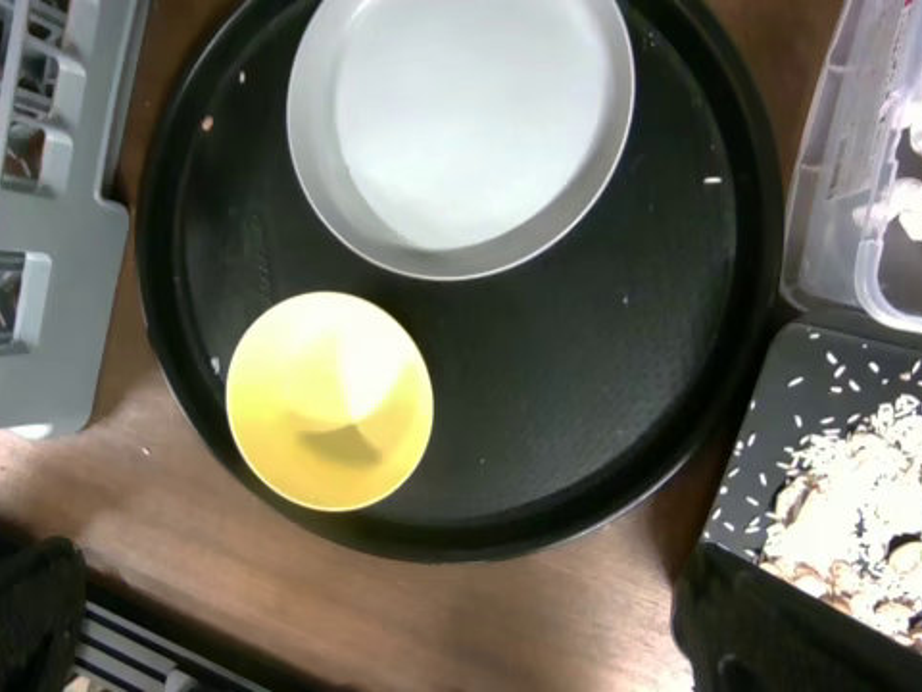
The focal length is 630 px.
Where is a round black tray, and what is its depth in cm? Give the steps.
Location: (588, 348)
Endpoints: (141, 280), (775, 280)
Apparent size = 775 − 141 = 634 px
True size ≈ 36.2 cm
Depth = focal length × true size / apparent size = 630 × 36.2 / 634 = 36.0 cm
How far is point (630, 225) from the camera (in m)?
0.334
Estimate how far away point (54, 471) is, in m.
0.464
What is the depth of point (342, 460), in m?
0.375
